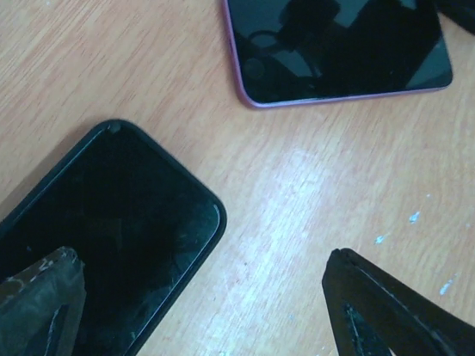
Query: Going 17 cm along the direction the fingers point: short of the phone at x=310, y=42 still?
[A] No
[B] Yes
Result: [A]
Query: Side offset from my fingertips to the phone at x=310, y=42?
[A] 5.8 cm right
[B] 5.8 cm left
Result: [A]
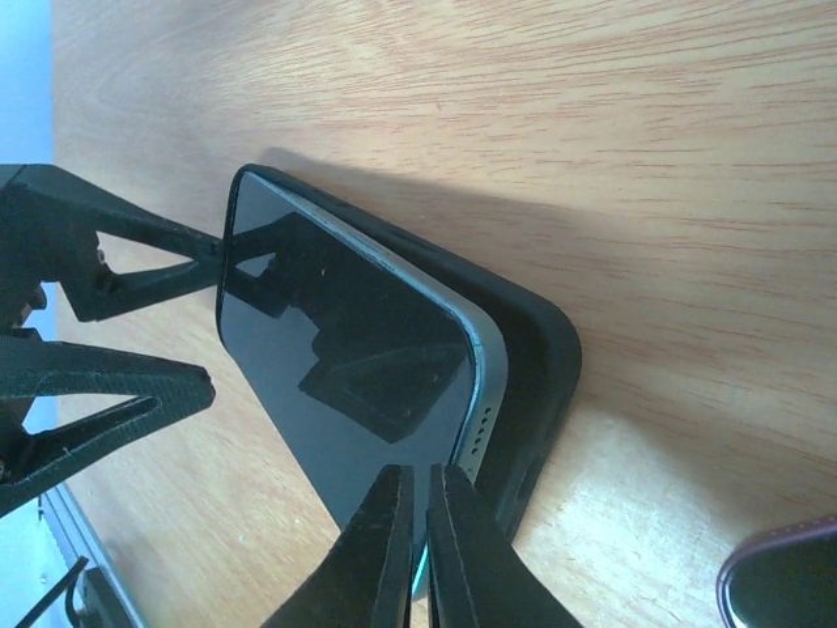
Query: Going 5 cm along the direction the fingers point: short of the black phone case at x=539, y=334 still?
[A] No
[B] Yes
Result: [A]
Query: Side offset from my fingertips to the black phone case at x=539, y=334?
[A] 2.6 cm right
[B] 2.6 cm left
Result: [A]
